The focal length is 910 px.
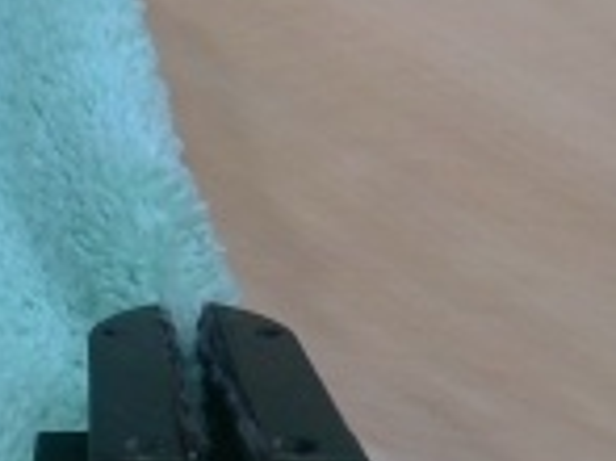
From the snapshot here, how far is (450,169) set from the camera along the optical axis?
0.539 ft

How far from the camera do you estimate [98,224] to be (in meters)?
0.127

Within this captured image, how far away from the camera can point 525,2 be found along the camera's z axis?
191 millimetres

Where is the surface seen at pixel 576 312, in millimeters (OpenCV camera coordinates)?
(39, 13, 148)

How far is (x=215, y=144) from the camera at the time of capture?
0.166 m

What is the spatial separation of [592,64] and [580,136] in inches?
0.69

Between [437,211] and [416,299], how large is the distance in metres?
0.018

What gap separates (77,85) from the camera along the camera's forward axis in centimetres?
14.7

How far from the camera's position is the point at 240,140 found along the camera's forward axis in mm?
166

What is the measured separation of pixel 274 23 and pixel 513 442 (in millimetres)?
94

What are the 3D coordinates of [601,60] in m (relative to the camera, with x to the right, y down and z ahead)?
(0.050, -0.029, 0.181)

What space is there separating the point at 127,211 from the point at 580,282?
0.071m

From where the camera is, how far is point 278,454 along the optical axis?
76 millimetres

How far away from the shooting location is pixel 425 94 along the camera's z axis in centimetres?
17.5

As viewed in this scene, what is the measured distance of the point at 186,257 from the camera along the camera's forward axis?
0.123 meters

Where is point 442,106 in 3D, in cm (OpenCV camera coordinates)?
(2.2, -2.1, 17.3)
